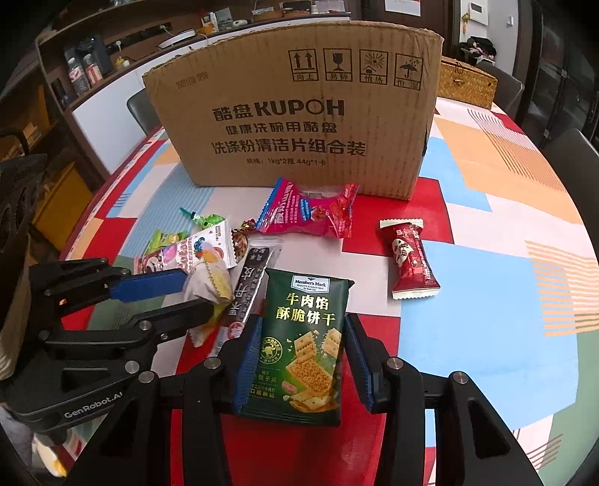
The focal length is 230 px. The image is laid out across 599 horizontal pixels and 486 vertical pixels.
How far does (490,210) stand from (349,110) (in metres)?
0.18

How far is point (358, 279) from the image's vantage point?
0.16 metres

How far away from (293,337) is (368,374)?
0.05 meters

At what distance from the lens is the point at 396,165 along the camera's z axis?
0.518ft

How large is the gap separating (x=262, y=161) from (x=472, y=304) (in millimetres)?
207

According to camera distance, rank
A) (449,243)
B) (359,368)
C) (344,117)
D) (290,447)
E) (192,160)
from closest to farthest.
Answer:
(359,368)
(290,447)
(344,117)
(449,243)
(192,160)

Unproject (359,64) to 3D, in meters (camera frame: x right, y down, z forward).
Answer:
(0.033, -0.114, 0.097)

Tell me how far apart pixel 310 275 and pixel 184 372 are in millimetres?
117

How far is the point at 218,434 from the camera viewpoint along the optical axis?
4.7cm

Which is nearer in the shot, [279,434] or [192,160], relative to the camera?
[279,434]

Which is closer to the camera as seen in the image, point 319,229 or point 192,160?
point 319,229

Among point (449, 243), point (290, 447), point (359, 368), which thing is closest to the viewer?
point (359, 368)

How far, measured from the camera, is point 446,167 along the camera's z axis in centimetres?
21.3

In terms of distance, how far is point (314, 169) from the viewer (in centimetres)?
18.3

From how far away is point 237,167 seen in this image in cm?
20.0

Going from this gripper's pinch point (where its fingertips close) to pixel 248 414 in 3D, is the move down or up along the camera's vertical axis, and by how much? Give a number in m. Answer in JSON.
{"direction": "down", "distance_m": 0.043}

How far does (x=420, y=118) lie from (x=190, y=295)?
18.7 centimetres

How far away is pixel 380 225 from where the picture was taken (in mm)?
173

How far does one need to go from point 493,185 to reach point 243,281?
28.8 cm

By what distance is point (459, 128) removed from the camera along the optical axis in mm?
264

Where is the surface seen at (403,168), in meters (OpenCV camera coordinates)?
(0.078, -0.070, 0.158)

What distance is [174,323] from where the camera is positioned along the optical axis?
0.348ft

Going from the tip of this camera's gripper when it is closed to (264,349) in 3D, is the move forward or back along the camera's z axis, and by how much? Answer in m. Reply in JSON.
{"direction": "back", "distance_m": 0.022}

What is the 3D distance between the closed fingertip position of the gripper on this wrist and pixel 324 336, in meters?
0.02

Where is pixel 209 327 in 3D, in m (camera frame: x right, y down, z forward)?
(-0.063, 0.047, 0.140)

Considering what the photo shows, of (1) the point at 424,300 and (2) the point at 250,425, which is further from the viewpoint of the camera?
(1) the point at 424,300

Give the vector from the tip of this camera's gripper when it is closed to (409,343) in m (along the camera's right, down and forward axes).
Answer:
(0.068, 0.019, 0.002)
